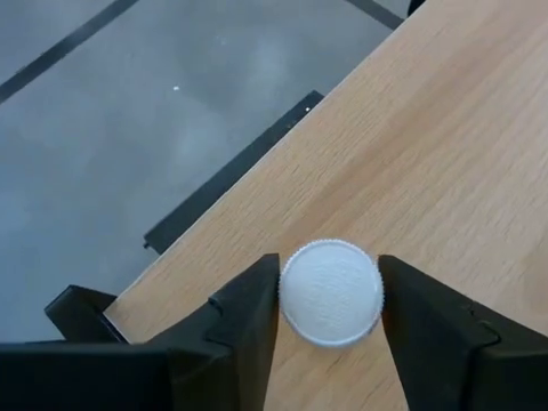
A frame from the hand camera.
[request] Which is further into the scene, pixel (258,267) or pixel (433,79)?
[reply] Pixel (433,79).
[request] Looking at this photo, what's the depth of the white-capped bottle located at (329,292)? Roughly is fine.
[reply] 86 mm.
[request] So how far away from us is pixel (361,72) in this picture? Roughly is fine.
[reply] 184 mm.
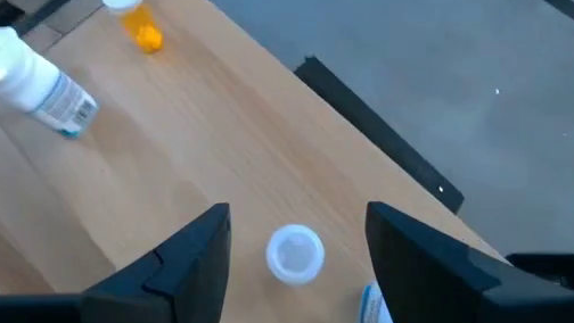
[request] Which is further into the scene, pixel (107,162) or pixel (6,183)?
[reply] Pixel (6,183).
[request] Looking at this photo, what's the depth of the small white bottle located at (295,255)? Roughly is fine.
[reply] 198 mm.
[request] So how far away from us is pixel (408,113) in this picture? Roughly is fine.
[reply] 1344 mm.
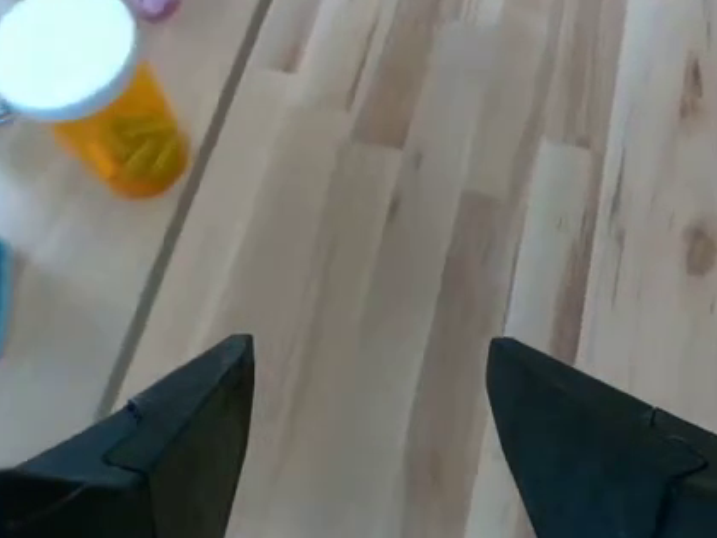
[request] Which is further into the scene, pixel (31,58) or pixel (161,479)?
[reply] Pixel (31,58).
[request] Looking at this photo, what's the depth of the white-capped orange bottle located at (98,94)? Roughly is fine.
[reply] 156 mm.
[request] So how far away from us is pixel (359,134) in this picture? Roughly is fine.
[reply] 393 mm.
